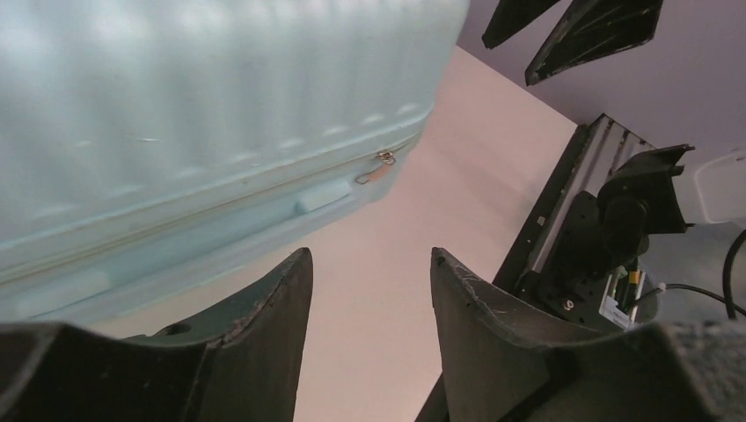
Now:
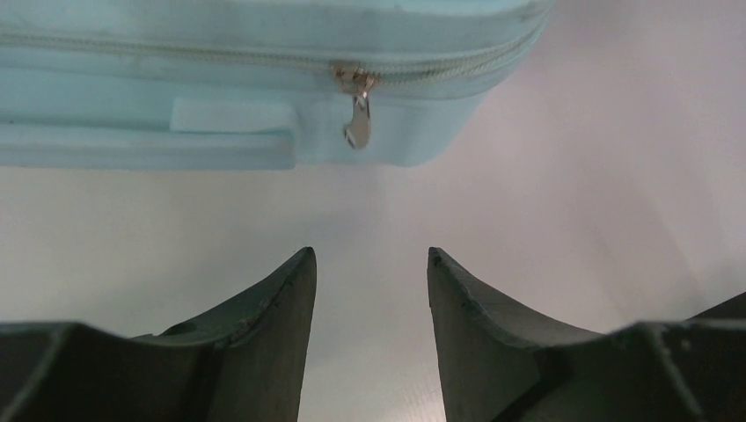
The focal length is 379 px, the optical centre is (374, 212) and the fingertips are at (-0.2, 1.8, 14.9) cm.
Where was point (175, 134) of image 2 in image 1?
[310, 212]
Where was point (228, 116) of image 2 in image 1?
[328, 199]
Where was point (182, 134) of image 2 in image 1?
[312, 211]
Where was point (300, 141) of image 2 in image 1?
[356, 195]
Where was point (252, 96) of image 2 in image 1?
[338, 185]
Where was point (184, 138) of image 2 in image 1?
[314, 213]
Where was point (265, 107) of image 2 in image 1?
[340, 185]
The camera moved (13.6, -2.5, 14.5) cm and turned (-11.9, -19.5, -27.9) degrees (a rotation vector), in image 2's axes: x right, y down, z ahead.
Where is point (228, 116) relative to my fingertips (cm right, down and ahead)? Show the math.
Match in image 1: (328, 199)
Lens distortion: small
Without the rotation = (328, 199) rotated by (11.9, 19.5, 27.9) degrees = (487, 131)
Parallax in x = 487 - 228 = 259 px
Pixels from centre = 487 - 374 = 113 px
Depth = (focal length * move right - pixels from centre * move ahead) / parallax = (379 * 13.6 - 113 * 14.5) / 259 = (5154.4 - 1638.5) / 259 = 3515.9 / 259 = 13.6 cm
Right of the camera = (x - centre x) * depth / focal length = (228 - 374) * 13.6 / 379 = -5.2 cm
Down from the camera = (y - centre y) * depth / focal length = (116 - 212) * 13.6 / 379 = -3.4 cm
From the fingertips = (right, down, depth) - fingertips = (-5.2, -3.4, 13.6) - (-0.2, 1.8, 14.9) = (-5.0, -5.2, -1.3) cm
Between the fingers? no
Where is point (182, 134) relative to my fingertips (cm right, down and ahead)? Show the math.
Match in image 1: (312, 211)
Lens distortion: small
Without the rotation = (312, 211) rotated by (11.9, 19.5, 27.9) degrees = (465, 135)
Parallax in x = 465 - 182 = 283 px
Pixels from centre = 465 - 374 = 91 px
Depth = (focal length * move right - pixels from centre * move ahead) / parallax = (379 * 13.6 - 91 * 14.5) / 283 = (5154.4 - 1319.5) / 283 = 3834.9 / 283 = 13.6 cm
Right of the camera = (x - centre x) * depth / focal length = (182 - 374) * 13.6 / 379 = -6.9 cm
Down from the camera = (y - centre y) * depth / focal length = (134 - 212) * 13.6 / 379 = -2.8 cm
From the fingertips = (right, down, depth) - fingertips = (-6.9, -2.8, 13.6) - (-0.2, 1.8, 14.9) = (-6.7, -4.6, -1.3) cm
Between the fingers? no
